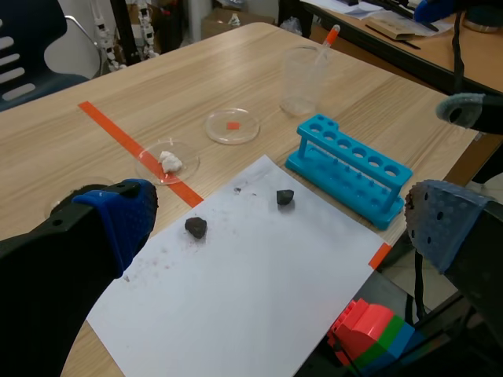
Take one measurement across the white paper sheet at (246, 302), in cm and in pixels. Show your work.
Actual size ≈ 21.1 cm
Edge pixels: (157, 234), (311, 351)
Apparent size = √((311 - 157)² + (351 - 234)²) = 193 px
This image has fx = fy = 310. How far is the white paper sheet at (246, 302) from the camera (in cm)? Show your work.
Distance from the camera = focal length · actual size / apparent size = 310 · 21.1 / 193 = 33.9 cm
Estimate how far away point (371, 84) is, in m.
0.640
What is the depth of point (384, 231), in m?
0.389
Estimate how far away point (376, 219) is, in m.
0.387
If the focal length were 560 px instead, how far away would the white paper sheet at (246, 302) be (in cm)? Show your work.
Distance from the camera = focal length · actual size / apparent size = 560 · 21.1 / 193 = 61.2 cm
